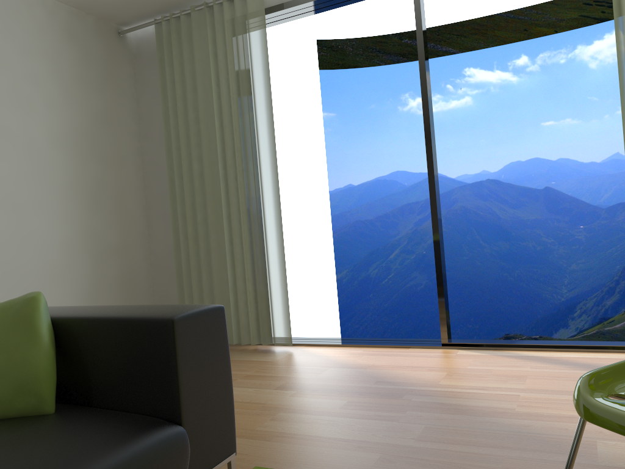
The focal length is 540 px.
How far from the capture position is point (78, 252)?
3.92 metres

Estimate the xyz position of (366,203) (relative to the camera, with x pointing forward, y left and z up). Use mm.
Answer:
(9708, -969, 564)

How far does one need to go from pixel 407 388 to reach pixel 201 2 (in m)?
3.19

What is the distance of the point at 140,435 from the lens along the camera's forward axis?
4.45 ft

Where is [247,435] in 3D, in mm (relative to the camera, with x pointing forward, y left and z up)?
(2251, 270, -834)

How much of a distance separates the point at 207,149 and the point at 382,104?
6.19 m

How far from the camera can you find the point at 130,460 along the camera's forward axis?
1276 mm

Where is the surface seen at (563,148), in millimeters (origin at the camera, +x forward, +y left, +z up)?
(8739, -4055, 1394)

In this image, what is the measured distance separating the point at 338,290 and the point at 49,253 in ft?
21.0

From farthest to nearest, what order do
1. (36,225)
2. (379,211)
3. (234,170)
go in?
(379,211) > (234,170) > (36,225)

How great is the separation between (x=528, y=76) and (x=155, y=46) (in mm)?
6690

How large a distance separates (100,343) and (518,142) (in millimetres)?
8675

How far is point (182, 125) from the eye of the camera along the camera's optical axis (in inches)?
165

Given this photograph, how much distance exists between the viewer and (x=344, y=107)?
9691mm

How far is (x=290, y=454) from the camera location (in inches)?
79.6

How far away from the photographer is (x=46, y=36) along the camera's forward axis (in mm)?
3815

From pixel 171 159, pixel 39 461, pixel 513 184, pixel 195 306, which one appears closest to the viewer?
pixel 39 461

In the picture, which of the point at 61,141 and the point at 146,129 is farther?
the point at 146,129

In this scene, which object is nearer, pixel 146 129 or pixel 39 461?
pixel 39 461

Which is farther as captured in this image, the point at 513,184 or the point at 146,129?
the point at 513,184

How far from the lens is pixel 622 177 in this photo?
328 inches

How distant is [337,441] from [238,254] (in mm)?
2117

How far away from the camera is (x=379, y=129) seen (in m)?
9.69
